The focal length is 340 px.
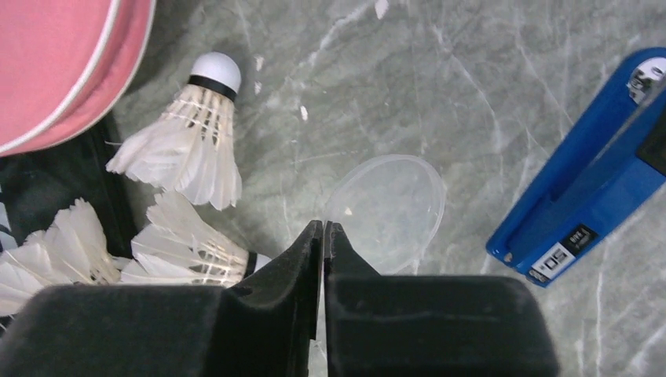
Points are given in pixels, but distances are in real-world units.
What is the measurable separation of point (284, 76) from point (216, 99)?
0.04 metres

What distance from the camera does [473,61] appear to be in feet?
0.66

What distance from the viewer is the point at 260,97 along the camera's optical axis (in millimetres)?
207

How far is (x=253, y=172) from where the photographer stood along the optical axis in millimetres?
215

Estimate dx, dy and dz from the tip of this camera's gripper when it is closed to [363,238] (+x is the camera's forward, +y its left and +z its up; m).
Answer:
(0.072, -0.021, -0.015)

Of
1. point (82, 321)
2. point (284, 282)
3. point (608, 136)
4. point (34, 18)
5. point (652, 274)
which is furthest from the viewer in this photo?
point (652, 274)

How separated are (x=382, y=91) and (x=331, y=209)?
79 millimetres

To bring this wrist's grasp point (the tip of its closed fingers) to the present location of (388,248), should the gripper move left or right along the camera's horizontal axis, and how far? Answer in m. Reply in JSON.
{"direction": "right", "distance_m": 0.038}

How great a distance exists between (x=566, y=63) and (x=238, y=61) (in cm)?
19.5

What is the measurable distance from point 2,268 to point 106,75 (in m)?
0.10

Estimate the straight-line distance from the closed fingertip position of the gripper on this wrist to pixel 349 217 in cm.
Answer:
7.1

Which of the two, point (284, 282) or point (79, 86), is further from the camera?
point (79, 86)

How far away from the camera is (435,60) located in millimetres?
200

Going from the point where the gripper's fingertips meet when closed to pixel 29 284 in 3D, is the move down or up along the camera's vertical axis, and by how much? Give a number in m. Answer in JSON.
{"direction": "down", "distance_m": 0.027}

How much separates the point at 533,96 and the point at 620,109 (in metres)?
0.05

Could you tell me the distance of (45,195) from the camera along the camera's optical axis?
0.21 metres

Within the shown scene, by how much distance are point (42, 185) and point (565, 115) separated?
326mm

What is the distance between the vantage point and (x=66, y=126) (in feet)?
0.54

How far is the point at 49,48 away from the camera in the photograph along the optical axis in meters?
0.14

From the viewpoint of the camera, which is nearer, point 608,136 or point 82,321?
point 82,321

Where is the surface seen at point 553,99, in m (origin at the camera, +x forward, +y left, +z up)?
(0.203, -0.129, 0.053)

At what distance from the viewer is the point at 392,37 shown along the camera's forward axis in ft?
0.65

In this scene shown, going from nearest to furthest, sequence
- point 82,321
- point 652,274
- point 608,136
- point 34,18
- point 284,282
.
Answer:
point 82,321 → point 284,282 → point 34,18 → point 608,136 → point 652,274

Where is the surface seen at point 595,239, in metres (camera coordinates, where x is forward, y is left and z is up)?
(0.175, -0.133, -0.027)

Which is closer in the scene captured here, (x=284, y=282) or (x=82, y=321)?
(x=82, y=321)

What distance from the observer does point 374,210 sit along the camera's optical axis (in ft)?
0.71

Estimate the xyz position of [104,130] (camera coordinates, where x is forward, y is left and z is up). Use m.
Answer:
(0.207, 0.144, 0.035)
